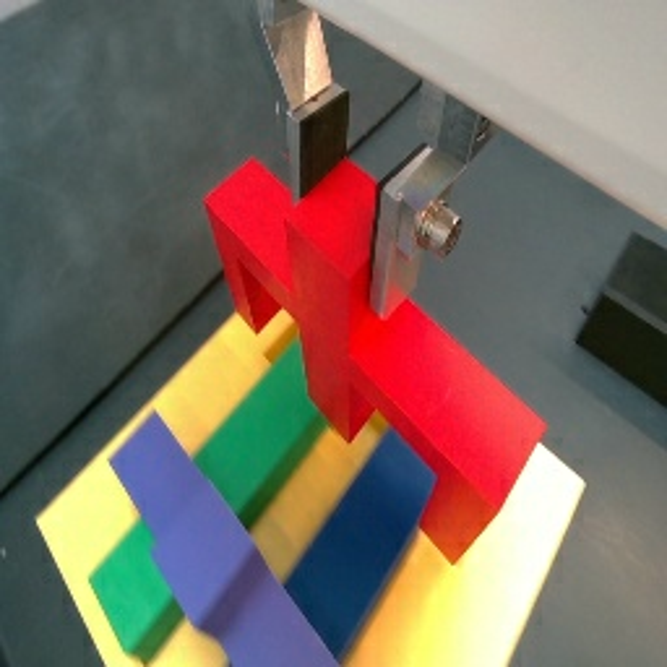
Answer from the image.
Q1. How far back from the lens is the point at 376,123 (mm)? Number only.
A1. 482

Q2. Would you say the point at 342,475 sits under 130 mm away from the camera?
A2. no

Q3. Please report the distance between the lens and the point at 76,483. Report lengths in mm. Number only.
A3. 249

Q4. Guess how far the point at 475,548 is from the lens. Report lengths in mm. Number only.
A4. 223

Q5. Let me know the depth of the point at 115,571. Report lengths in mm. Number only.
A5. 199

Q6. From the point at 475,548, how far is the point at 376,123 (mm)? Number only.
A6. 380

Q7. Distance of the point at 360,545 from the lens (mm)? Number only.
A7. 200

